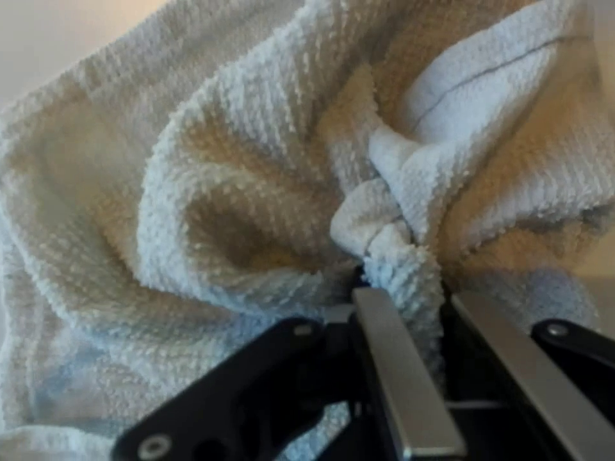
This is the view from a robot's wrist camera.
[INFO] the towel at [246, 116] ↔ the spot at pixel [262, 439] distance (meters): 0.087
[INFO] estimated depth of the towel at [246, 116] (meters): 0.137
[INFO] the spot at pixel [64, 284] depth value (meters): 0.153
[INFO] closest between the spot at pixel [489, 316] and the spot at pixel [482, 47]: spot at pixel [489, 316]
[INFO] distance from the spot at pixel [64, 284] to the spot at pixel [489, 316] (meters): 0.129
